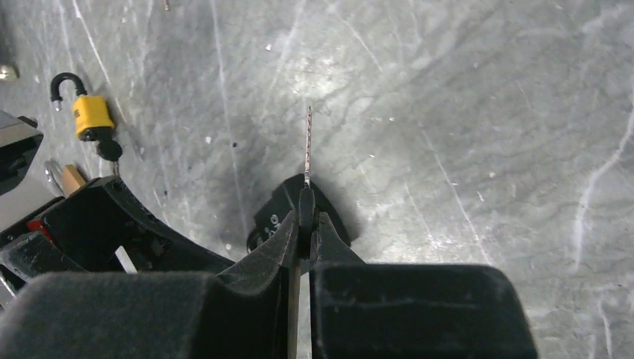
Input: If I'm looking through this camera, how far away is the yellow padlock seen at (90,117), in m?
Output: 0.327
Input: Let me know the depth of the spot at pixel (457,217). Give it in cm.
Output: 16.9
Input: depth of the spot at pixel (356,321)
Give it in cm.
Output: 3.0
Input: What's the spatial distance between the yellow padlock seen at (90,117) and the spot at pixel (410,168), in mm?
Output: 327
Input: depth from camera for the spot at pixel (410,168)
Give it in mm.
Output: 176
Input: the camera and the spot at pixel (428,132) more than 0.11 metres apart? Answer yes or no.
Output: yes
